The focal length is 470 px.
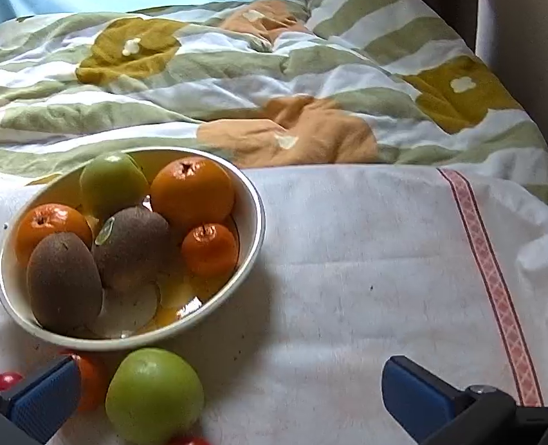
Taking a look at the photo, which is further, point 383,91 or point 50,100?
point 50,100

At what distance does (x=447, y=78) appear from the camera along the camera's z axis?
0.88 meters

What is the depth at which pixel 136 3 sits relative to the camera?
1.45 m

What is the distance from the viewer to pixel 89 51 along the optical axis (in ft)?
3.39

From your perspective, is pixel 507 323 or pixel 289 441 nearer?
pixel 289 441

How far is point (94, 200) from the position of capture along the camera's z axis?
35.4 cm

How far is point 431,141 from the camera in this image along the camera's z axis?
2.474 feet

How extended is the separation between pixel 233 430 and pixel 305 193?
21.2 cm

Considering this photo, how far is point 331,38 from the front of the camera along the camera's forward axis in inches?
42.86

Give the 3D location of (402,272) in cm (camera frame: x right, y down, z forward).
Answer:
(9.4, 3.6, 33.9)

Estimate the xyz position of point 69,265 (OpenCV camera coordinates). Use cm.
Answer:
(-12.8, 2.7, 28.1)

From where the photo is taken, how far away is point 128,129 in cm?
79.0

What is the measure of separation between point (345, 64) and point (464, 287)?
64.7cm

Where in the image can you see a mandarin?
[91, 379]

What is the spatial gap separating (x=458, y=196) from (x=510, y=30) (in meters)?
1.02

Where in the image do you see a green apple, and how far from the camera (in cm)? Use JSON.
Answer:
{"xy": [154, 395], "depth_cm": 22.9}

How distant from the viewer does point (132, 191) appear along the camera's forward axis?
1.179 feet

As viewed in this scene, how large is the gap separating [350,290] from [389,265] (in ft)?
0.12

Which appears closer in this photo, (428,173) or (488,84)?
(428,173)

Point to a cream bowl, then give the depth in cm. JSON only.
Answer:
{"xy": [254, 231], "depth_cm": 32.6}
